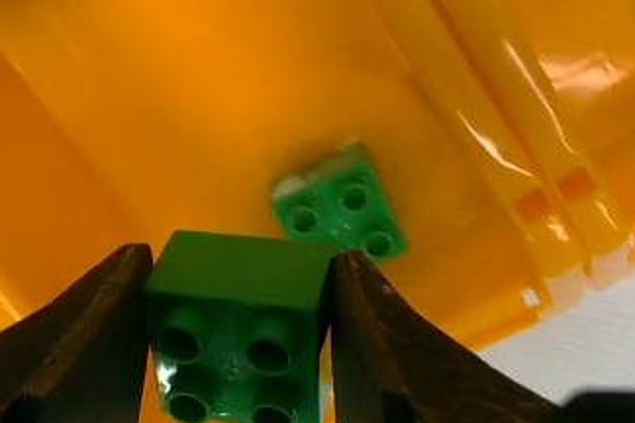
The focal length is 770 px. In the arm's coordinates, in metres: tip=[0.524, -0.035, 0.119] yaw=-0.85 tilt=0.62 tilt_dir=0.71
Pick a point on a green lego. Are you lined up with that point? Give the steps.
Green lego: pixel (230, 300)
Spot straight below the gripper: (236, 264)
Error right in the image ~ 0.000 m
Error up in the image ~ 0.004 m
Image right, in the arm's axes = (cos(yaw), sin(yaw)) = (cos(-0.85), sin(-0.85)) = (0.660, -0.751)
Image up, in the arm's axes = (-sin(yaw), cos(yaw)) = (0.751, 0.660)
Move = error right * image right + error up * image up = 0.000 * (0.660, -0.751) + 0.004 * (0.751, 0.660) = (0.003, 0.003) m
New position = tip + move = (0.524, -0.035) + (0.003, 0.003) = (0.527, -0.032) m
Length of the move = sqrt(0.003**2 + 0.003**2) = 0.004 m
Lined up (within 0.02 m)? 0.004 < 0.02, so yes
